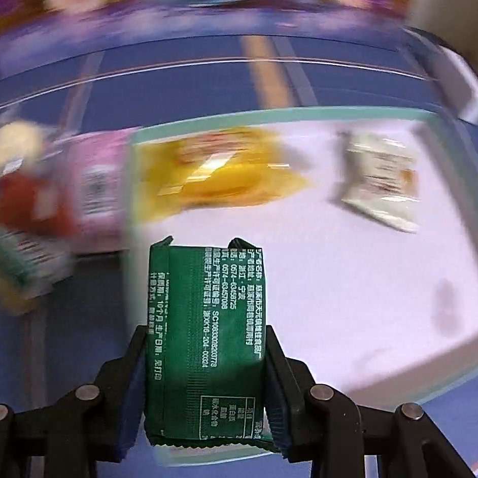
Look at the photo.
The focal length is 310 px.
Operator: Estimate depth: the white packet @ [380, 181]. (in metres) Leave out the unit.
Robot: 0.20
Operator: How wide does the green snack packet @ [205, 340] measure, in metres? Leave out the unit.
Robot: 0.04
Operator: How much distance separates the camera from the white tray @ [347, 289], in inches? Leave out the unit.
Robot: 8
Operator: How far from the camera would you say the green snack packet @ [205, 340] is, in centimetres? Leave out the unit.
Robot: 10
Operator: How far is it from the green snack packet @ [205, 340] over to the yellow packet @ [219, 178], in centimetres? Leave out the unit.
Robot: 12
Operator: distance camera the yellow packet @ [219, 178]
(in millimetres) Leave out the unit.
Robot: 189
